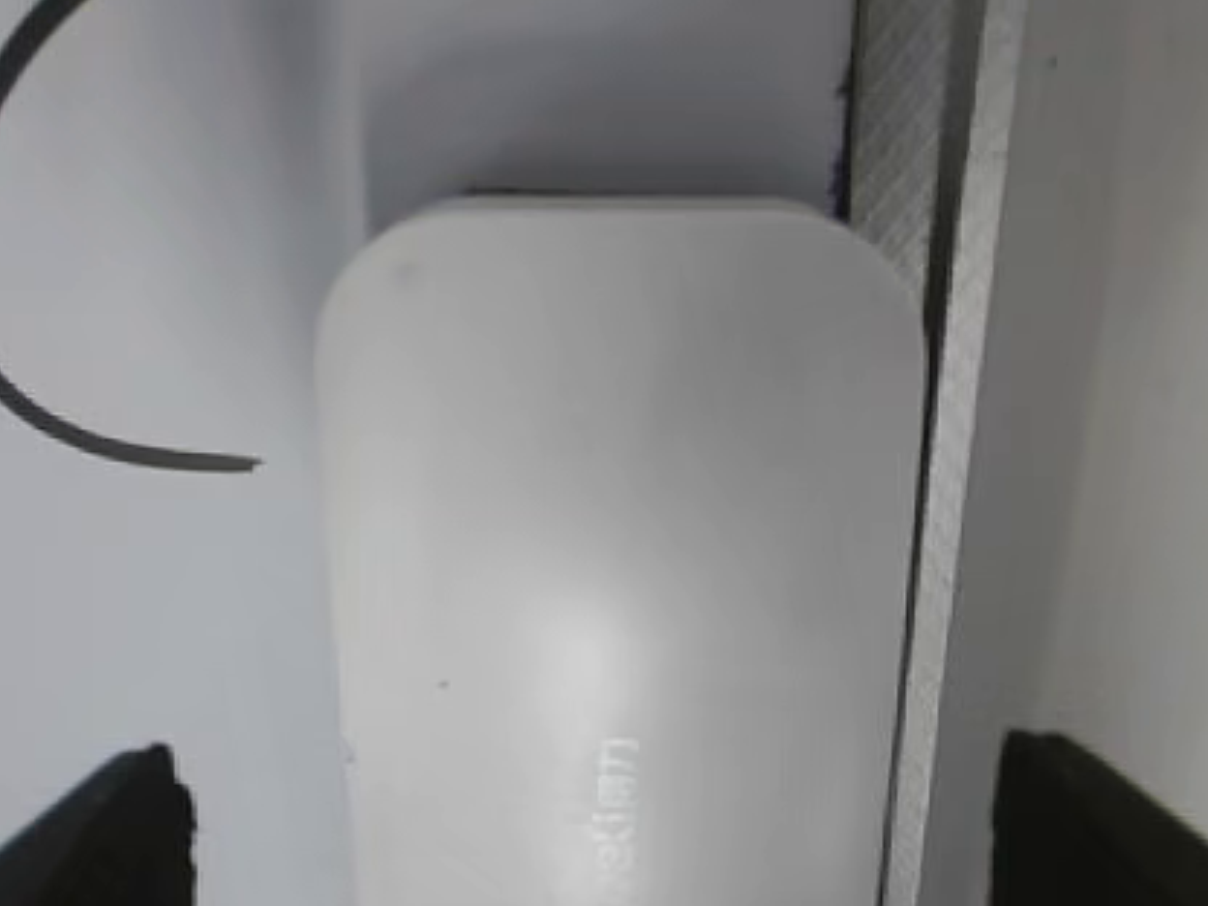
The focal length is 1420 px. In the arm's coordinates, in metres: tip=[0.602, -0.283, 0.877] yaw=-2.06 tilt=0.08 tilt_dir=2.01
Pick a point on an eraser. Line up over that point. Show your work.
Eraser: at (608, 680)
Going straight down, the gripper lands at: (594, 640)
Gap right in the picture: about 0.001 m
Gap up in the picture: about -0.005 m
Picture right, in the arm's axes = (cos(yaw), sin(yaw)) = (cos(-2.06), sin(-2.06)) = (-0.470, -0.883)
Picture up, in the arm's axes = (-sin(yaw), cos(yaw)) = (0.883, -0.470)
Move = gap right * picture right + gap up * picture up = 0.001 * (-0.470, -0.883) + (-0.005) * (0.883, -0.470) = (-0.005, 0.001) m
Goal = tip + move = (0.602, -0.283) + (-0.005, 0.001) = (0.597, -0.282) m
Length of the move = sqrt((-0.005)^2 + 0.001^2) = 0.005 m
Lined up before the move (within 0.02 m)? 0.005 < 0.02, so yes
